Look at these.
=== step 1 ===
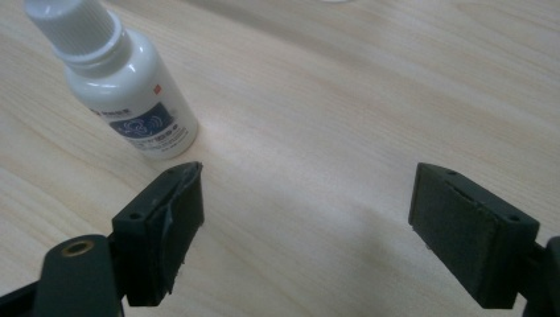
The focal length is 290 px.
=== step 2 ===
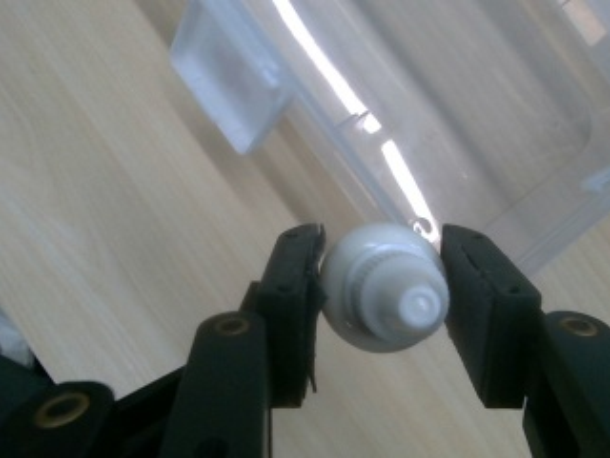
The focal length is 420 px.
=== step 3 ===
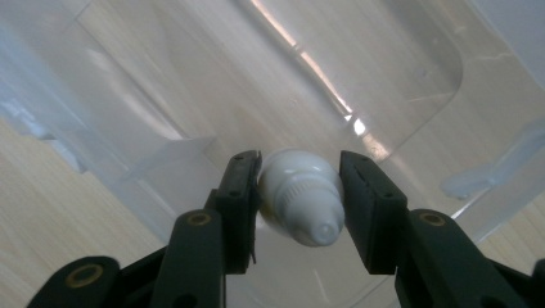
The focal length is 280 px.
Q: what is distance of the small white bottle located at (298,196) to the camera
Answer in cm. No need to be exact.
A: I'd say 8 cm.
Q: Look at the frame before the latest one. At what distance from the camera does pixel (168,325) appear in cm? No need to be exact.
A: The camera is 27 cm from pixel (168,325).
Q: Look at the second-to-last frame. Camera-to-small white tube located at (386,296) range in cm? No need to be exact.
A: Maybe 8 cm.
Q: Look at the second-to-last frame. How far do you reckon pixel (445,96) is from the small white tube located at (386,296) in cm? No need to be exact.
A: They're about 24 cm apart.
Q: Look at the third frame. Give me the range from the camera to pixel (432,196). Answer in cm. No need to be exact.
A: I'd say 20 cm.
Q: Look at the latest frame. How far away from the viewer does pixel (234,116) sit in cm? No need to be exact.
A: About 19 cm from the camera.
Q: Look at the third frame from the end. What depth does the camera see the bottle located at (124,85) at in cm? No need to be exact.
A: Depth: 9 cm.
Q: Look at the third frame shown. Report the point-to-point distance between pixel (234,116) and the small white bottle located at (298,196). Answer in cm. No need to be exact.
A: The distance is about 12 cm.
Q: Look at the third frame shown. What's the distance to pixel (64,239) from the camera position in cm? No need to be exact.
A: Depth: 20 cm.
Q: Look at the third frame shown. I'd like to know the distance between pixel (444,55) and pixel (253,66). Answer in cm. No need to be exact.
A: I get 13 cm.
